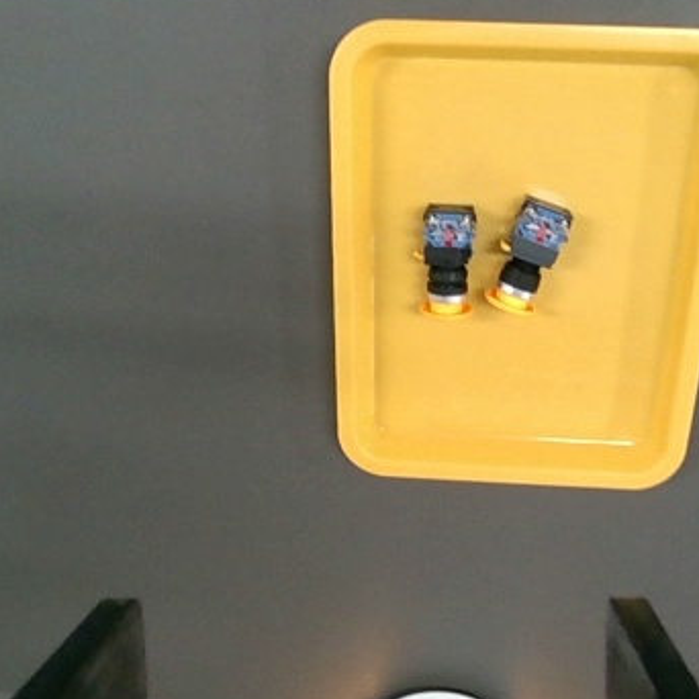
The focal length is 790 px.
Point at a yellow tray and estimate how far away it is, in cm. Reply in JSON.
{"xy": [603, 121], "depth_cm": 53.2}
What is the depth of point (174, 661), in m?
0.76
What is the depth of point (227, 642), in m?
0.74
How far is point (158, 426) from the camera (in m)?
0.66
